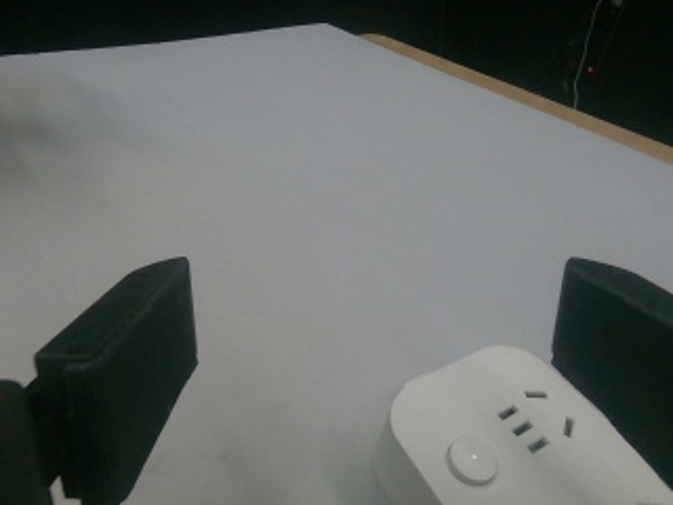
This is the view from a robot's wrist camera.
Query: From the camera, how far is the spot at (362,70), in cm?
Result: Around 52 centimeters
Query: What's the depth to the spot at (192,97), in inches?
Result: Around 16 inches
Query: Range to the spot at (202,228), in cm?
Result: Around 26 centimeters
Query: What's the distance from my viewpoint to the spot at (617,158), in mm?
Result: Around 400 millimeters
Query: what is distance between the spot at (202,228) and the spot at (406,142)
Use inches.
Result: Around 8 inches
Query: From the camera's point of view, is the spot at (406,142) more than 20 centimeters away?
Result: Yep
